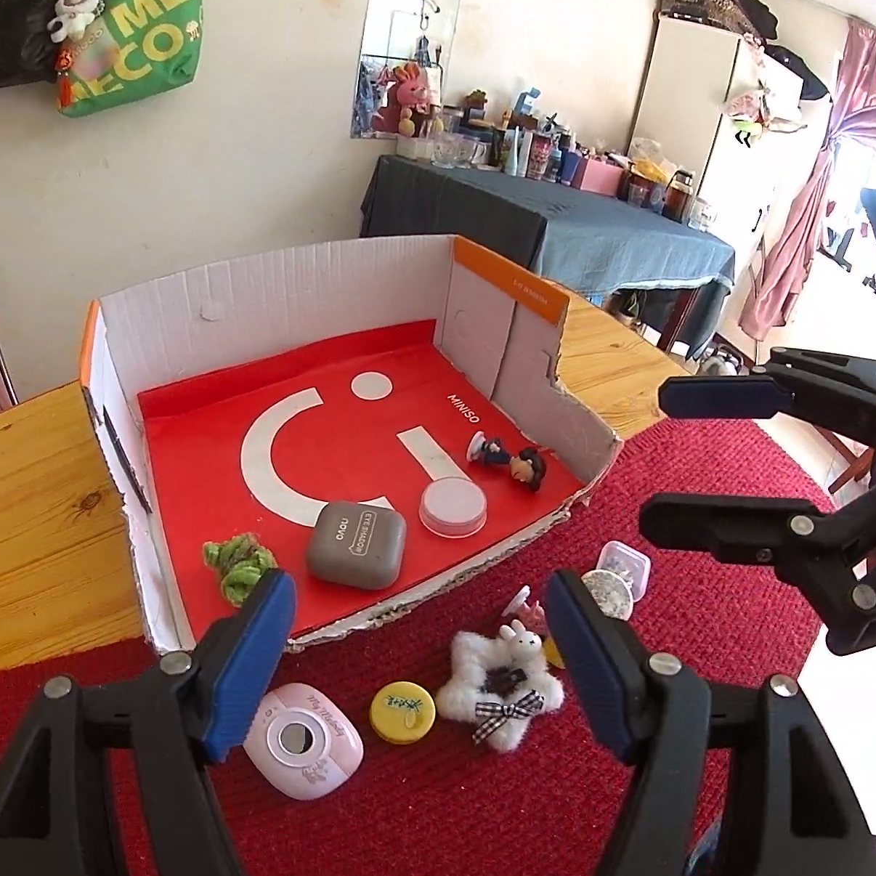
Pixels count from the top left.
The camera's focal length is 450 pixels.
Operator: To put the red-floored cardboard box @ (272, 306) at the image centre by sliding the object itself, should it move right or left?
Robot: right
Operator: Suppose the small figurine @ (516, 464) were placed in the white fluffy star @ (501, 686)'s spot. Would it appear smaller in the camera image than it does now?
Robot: no
